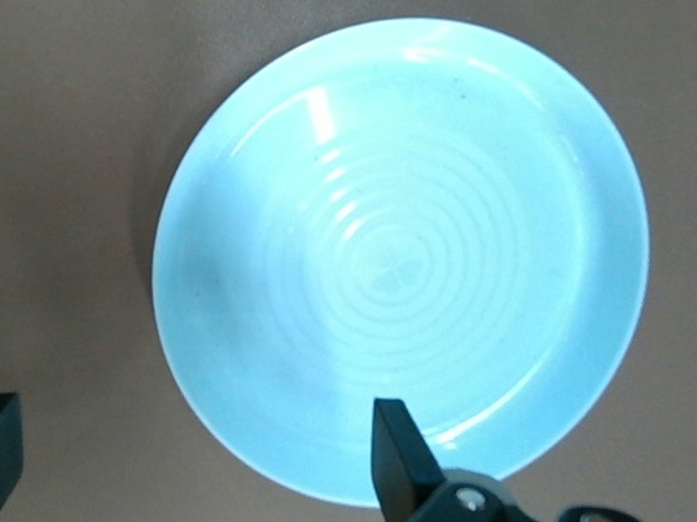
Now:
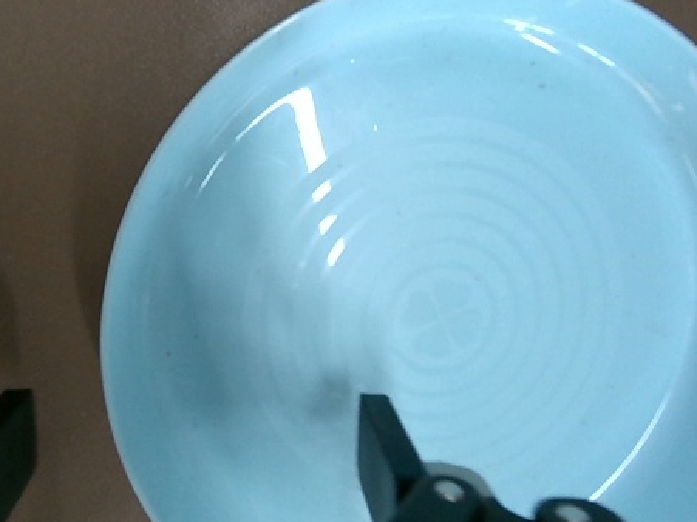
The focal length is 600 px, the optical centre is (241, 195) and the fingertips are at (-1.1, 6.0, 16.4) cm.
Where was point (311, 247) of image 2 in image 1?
[298, 216]
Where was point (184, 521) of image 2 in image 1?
[214, 412]
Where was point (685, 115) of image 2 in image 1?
[565, 115]
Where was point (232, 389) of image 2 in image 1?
[243, 318]
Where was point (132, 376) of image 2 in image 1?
[175, 309]
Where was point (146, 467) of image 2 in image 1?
[186, 372]
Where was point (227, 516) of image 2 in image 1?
[243, 408]
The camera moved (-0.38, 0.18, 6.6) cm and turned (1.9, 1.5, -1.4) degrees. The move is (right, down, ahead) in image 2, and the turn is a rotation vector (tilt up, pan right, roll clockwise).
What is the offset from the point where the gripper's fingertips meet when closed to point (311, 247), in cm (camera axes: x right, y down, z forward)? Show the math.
In image 1: (298, 216)
Lens distortion: small
Corrected for the turn = (298, 216) rotated by (-1.9, -1.5, 1.4) degrees = (281, 237)
Parallax in x = 281 - 311 = -30 px
Pixels from centre = 281 - 241 = 40 px
Depth = (focal length · move right - pixels from centre · move ahead) / parallax = (600 · (-0.38) - 40 · 6.6) / (-30) = (-228 - 264) / (-30) = -492 / (-30) = 16.4 cm
Right of the camera = (x - centre x) · depth / focal length = (311 - 241) · 16.4 / 600 = 1.9 cm
Down from the camera = (y - centre y) · depth / focal length = (247 - 195) · 16.4 / 600 = 1.4 cm
From the fingertips = (right, down, depth) - fingertips = (1.9, 1.4, 16.4) - (-1.1, 6.0, 16.4) = (3.0, -4.6, 0.0) cm
If I closed now, would that point be between the fingertips? no
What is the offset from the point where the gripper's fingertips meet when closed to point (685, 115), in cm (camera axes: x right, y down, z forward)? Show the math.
In image 1: (565, 115)
Lens distortion: small
Corrected for the turn = (565, 115) rotated by (-1.9, -1.5, 1.4) degrees = (545, 144)
Parallax in x = 545 - 685 = -140 px
Pixels from centre = 545 - 241 = 304 px
Depth = (focal length · move right - pixels from centre · move ahead) / parallax = (600 · (-0.38) - 304 · 6.6) / (-140) = (-228 - 2006.4) / (-140) = -2234.4 / (-140) = 16.0 cm
Right of the camera ≈ 12.0 cm
Down from the camera ≈ -2.2 cm
From the fingertips = (right, down, depth) - fingertips = (12.0, -2.2, 16.0) - (-1.1, 6.0, 16.4) = (13.1, -8.2, -0.4) cm
If I closed now, would that point be between the fingertips? no
